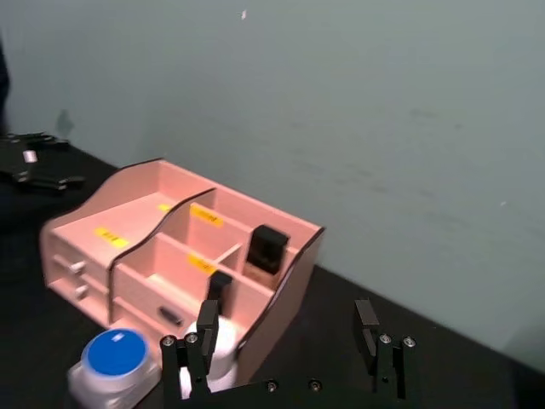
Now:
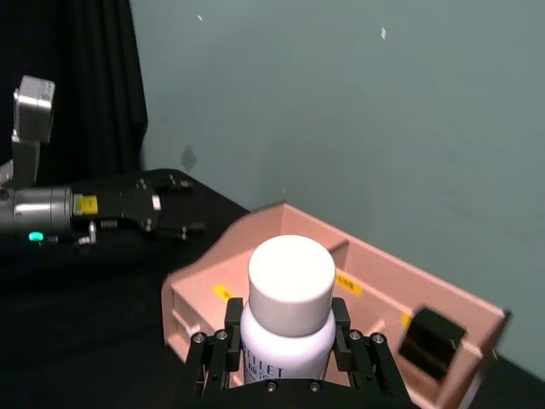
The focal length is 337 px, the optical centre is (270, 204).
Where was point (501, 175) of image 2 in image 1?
[329, 136]
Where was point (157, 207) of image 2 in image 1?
[32, 160]
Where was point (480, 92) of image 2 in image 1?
[314, 71]
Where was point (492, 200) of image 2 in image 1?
[325, 155]
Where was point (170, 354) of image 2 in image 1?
[52, 296]
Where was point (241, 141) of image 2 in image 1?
[121, 106]
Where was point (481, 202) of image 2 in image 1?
[318, 157]
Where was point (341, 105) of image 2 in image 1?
[212, 75]
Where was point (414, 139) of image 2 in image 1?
[270, 107]
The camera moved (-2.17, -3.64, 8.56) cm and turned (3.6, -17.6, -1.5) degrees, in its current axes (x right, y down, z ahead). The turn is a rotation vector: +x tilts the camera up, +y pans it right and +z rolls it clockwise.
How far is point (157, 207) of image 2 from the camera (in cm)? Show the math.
In image 1: (32, 160)
Lens distortion: small
With the camera's turn undone = (32, 160) rotated by (-3.6, 17.6, 1.5) degrees = (165, 182)
Shift in y = 182 - 207 = -25 px
Pixels from centre = 182 - 204 = -22 px
Depth = (focal length × move down - pixels from centre × move ahead) / shift = (337 × (-3.64) - (-22) × 8.56) / (-25) = (-1226.68 - (-188.32)) / (-25) = -1038.36 / (-25) = 41.5 cm
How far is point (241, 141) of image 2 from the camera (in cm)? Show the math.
In image 1: (121, 106)
Lens distortion: small
With the camera's turn undone = (121, 106) rotated by (-3.6, 17.6, 1.5) degrees = (236, 133)
Shift in y = 133 - 141 = -8 px, too small to triangulate
Estimated depth ≈ 71.2 cm
